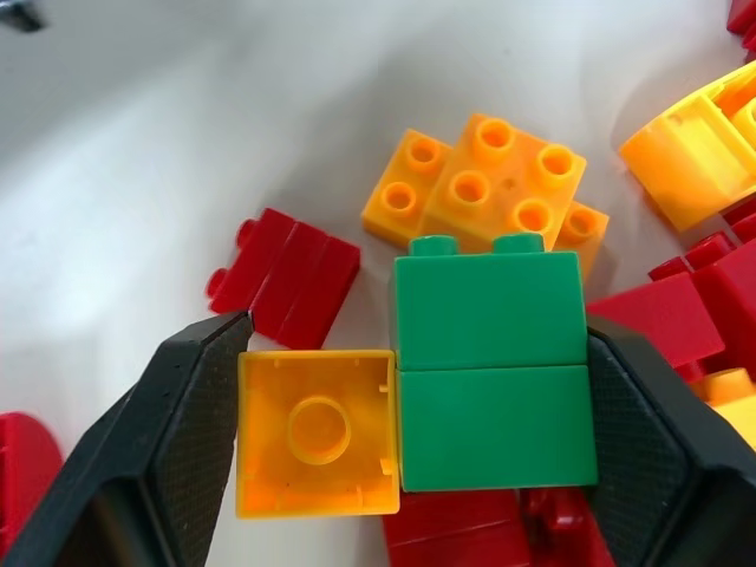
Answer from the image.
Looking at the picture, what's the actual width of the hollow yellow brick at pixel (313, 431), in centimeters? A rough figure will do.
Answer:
3
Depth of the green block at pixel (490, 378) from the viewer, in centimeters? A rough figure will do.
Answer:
8
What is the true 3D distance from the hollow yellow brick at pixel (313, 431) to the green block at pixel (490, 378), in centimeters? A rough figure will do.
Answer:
3
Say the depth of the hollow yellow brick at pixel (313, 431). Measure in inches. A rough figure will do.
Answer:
3
